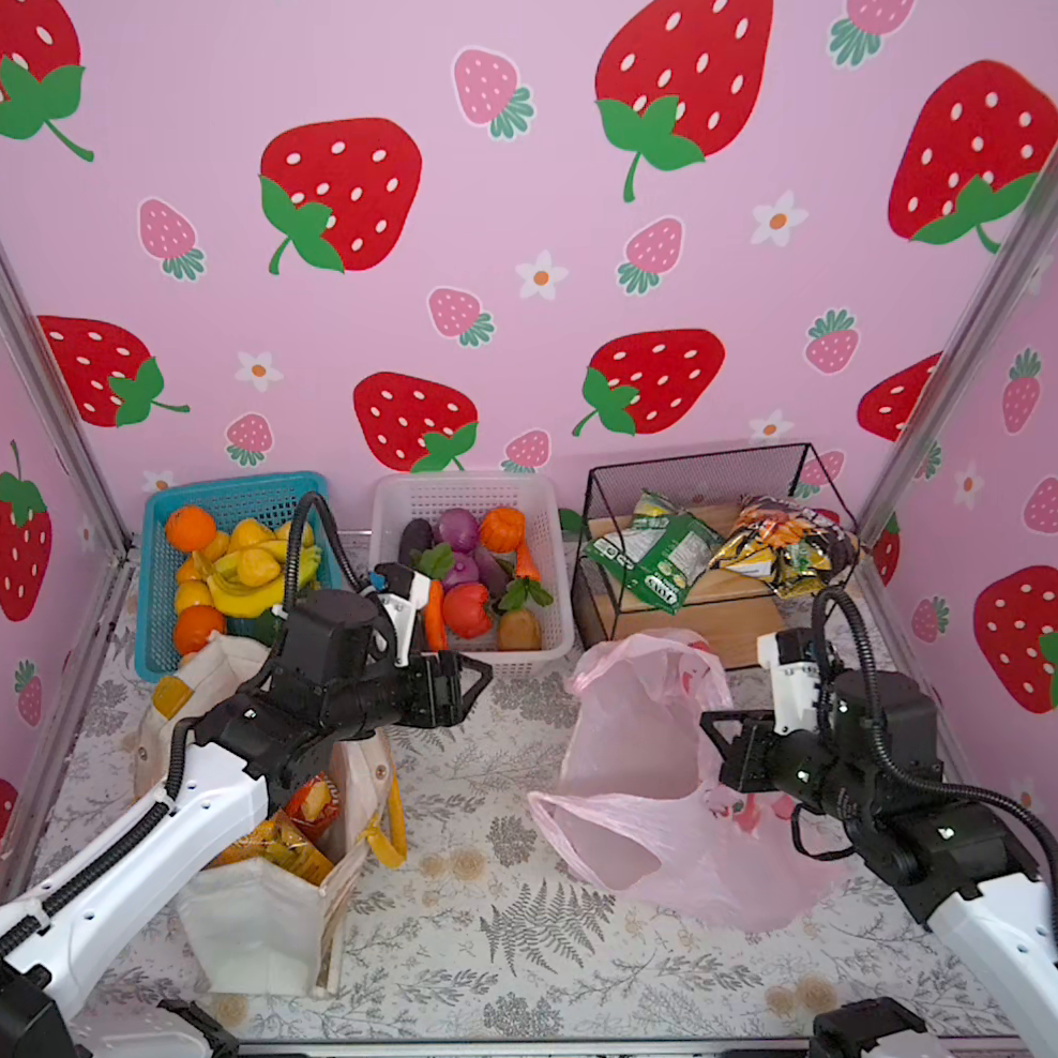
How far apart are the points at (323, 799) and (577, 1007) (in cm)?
34.1
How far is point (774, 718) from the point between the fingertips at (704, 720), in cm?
10.4
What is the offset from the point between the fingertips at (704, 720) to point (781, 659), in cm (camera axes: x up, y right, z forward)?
6.6, 4.0, -8.7
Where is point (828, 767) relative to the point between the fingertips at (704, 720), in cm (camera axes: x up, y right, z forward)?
-1.8, 5.3, -14.7
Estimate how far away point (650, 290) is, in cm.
97.3
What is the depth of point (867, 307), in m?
0.998
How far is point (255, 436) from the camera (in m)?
1.141
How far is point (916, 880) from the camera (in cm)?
53.6
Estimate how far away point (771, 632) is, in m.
0.703
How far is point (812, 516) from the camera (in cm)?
93.3
